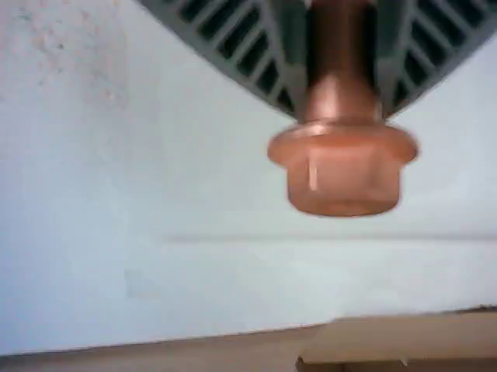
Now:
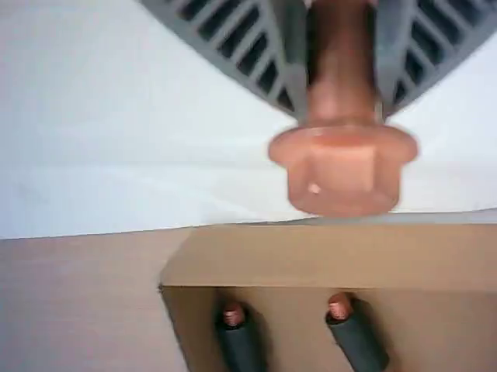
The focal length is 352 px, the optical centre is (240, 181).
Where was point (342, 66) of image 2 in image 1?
moved
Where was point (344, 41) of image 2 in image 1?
moved
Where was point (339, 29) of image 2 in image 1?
moved
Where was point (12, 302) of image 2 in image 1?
out of view
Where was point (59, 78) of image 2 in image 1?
out of view
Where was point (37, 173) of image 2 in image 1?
out of view
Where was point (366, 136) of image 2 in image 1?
moved
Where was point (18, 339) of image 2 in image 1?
out of view
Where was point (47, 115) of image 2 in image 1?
out of view
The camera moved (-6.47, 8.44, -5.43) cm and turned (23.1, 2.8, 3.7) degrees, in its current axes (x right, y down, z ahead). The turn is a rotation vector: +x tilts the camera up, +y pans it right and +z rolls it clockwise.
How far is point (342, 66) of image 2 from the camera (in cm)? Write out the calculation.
Same point in image 1: it moved, so can't triangulate
Estimated depth ≈ 7.8 cm
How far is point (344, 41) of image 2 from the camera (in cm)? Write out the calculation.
Same point in image 1: it moved, so can't triangulate
Estimated depth ≈ 7.8 cm
